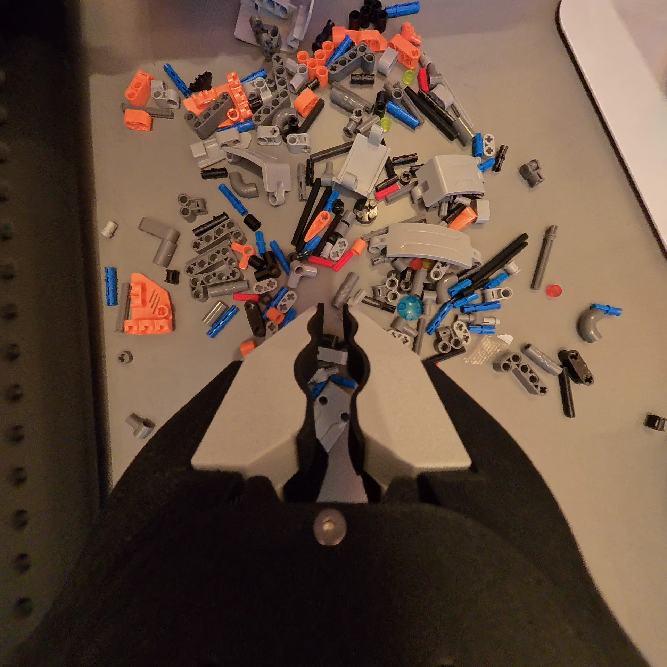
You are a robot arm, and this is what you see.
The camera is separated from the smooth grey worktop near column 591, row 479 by 17.3 centimetres.
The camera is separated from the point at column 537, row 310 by 18.0 centimetres.
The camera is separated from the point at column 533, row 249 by 18.3 centimetres.
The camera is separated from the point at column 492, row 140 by 18.4 centimetres.
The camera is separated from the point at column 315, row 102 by 18.5 centimetres.
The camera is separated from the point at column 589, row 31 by 19.1 centimetres.
